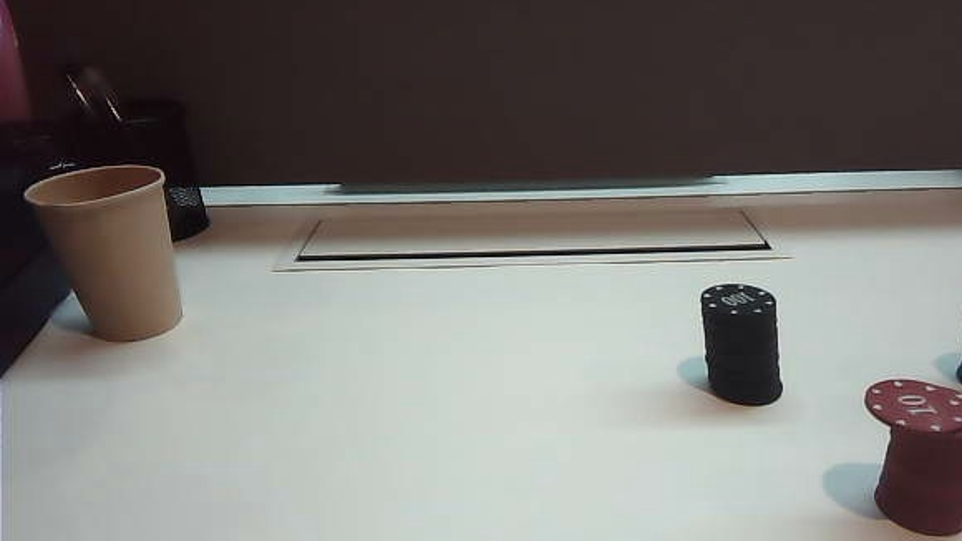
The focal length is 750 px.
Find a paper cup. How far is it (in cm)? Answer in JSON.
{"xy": [102, 214], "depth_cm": 43.5}
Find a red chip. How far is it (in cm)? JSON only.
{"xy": [913, 405], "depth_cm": 31.1}
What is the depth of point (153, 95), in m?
0.649
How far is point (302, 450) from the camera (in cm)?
38.1
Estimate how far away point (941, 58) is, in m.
0.644
